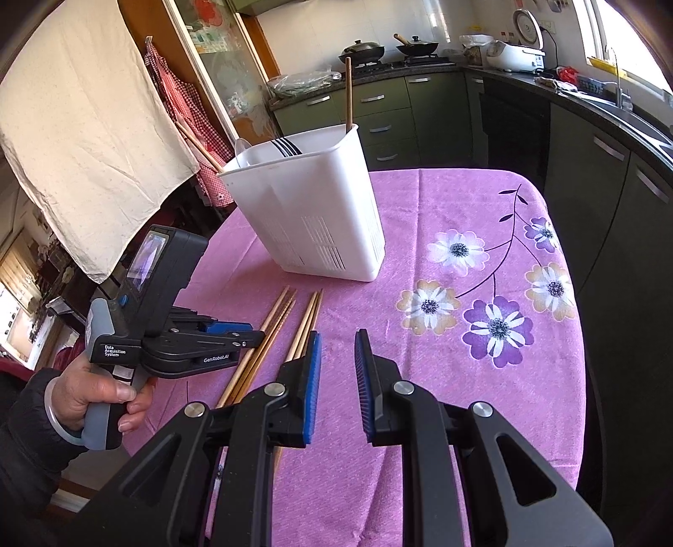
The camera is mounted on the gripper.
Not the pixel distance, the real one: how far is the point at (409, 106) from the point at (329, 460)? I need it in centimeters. 177.0
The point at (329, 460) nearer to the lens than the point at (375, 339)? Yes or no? yes
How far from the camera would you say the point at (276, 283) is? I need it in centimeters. 33.5
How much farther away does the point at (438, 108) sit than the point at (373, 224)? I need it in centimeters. 106.5
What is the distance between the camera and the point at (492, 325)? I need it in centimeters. 20.6
